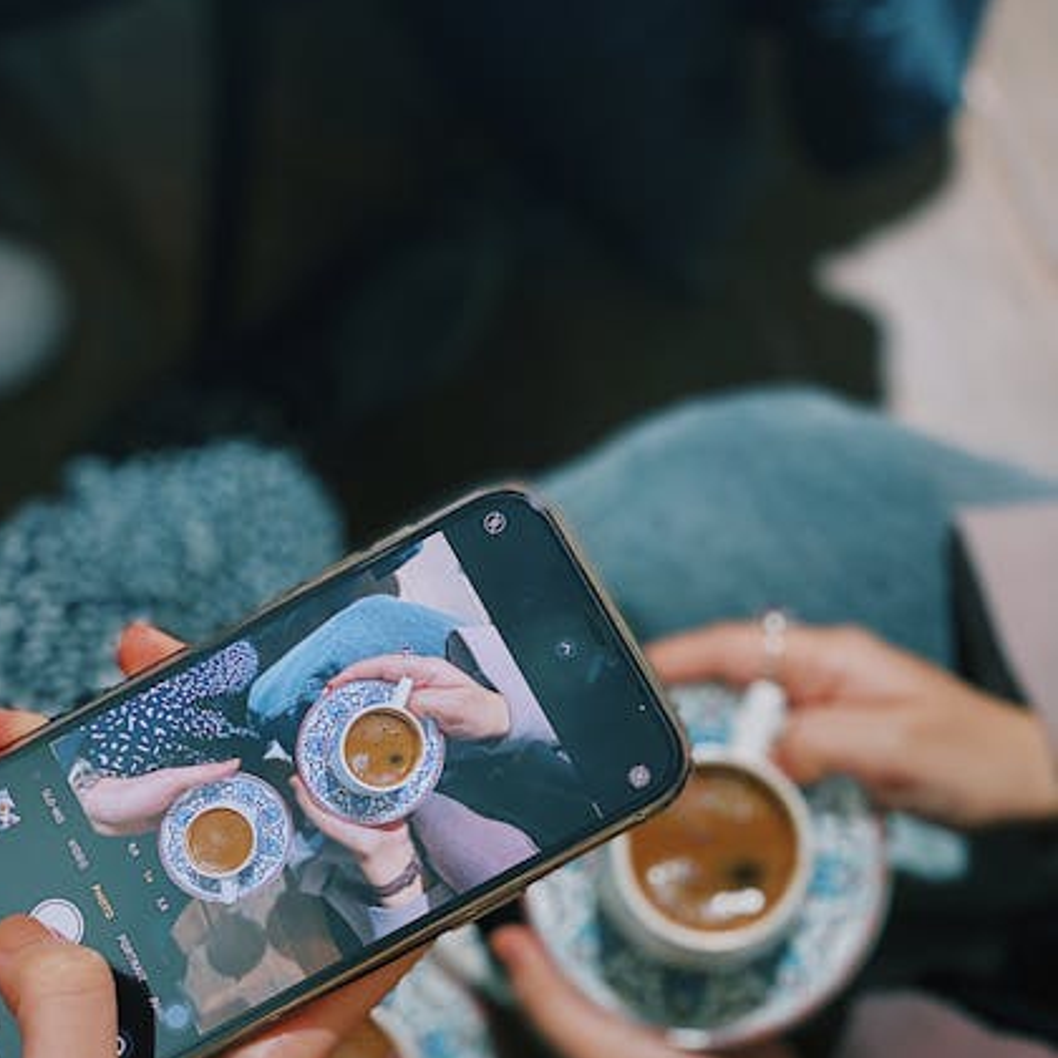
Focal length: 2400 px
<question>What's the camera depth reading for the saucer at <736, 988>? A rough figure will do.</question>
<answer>67 cm</answer>
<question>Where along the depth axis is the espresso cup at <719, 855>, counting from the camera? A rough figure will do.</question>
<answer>66 cm</answer>
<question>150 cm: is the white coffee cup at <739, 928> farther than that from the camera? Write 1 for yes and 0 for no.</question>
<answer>0</answer>
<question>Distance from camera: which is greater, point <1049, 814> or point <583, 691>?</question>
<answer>point <1049, 814></answer>
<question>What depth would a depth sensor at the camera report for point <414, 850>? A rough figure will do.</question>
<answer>55 cm</answer>
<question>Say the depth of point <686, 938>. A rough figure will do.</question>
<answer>64 cm</answer>
